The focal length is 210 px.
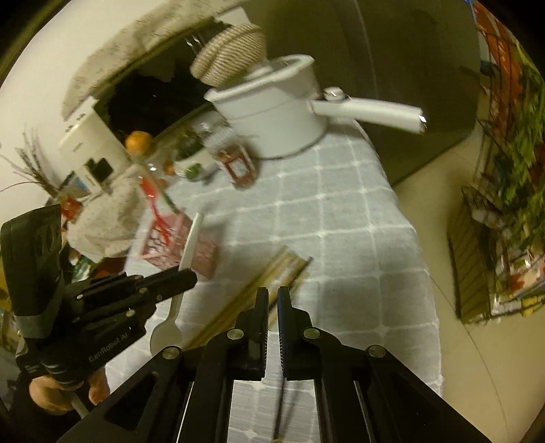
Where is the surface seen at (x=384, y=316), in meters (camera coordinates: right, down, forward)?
(0.124, 0.087, 0.203)

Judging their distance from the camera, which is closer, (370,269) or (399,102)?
(370,269)

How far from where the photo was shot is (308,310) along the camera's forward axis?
0.243 metres

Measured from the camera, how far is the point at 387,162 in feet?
1.811

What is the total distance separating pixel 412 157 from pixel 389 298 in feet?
2.046

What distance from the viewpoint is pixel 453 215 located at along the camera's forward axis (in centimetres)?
50.8

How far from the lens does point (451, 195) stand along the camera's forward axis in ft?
1.788

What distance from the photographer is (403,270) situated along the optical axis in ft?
0.726

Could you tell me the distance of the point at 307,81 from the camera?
11.57 inches

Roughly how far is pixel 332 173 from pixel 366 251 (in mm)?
159

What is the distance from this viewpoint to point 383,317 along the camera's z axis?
20.3 centimetres

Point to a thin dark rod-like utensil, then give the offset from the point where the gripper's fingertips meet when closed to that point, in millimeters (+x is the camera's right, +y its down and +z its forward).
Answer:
(279, 401), offset (5, 150, 59)

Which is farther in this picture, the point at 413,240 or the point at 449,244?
the point at 449,244

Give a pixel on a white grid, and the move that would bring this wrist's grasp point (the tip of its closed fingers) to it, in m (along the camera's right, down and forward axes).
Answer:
(340, 238), offset (0.090, -0.038, 0.149)

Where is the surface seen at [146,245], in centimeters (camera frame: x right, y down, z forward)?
(-19.3, 0.8, 27.7)

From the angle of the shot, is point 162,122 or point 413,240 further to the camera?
point 162,122

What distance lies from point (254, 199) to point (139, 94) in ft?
1.553

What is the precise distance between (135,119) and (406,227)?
0.698 metres

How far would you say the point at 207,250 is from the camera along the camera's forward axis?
1.075 ft
